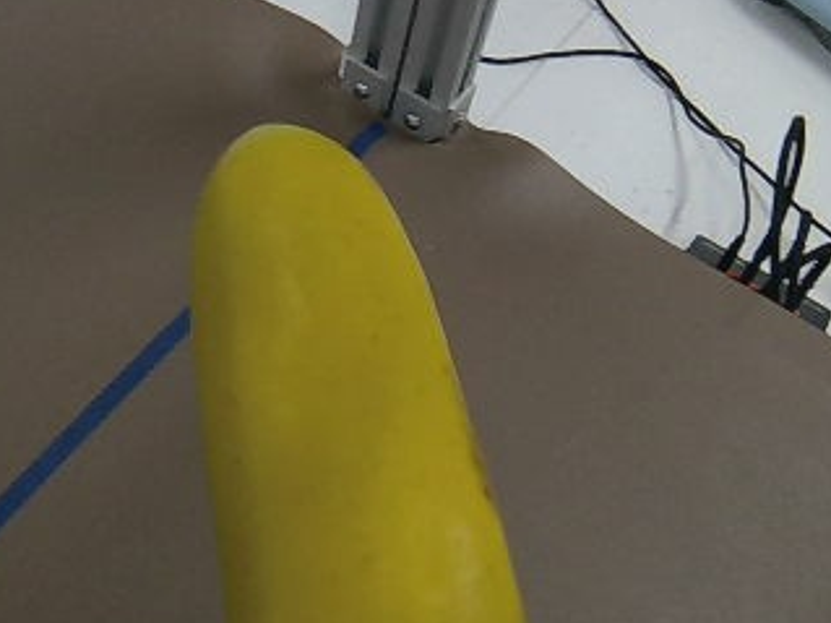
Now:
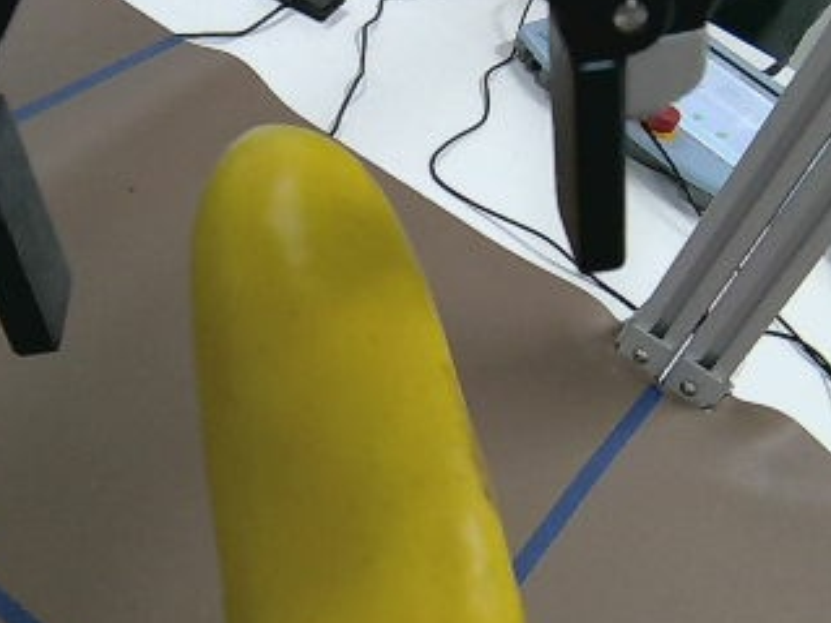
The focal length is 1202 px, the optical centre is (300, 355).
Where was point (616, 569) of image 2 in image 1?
hidden
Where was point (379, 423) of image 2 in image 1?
moved
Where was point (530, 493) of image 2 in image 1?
hidden
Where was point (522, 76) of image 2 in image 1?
out of view
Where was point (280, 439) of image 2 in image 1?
moved
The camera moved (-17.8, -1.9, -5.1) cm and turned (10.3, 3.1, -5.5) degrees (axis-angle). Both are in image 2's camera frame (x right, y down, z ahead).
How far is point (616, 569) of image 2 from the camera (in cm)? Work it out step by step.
In image 1: hidden, so can't triangulate
Depth by eye ≈ 60.4 cm
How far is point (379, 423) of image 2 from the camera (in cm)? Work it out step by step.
In image 1: it moved, so can't triangulate
Depth by eye ≈ 14.9 cm
